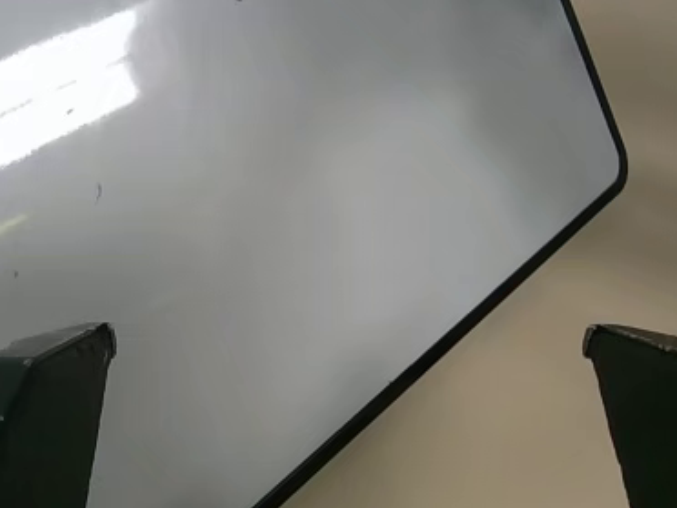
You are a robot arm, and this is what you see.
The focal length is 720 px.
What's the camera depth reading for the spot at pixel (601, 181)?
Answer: 27.6 cm.
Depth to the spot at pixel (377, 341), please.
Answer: 19.4 cm.
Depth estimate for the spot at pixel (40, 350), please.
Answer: 8.0 cm.
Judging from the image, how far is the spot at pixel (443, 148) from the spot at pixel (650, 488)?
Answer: 14.6 cm.
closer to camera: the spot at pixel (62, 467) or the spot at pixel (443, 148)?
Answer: The spot at pixel (62, 467).
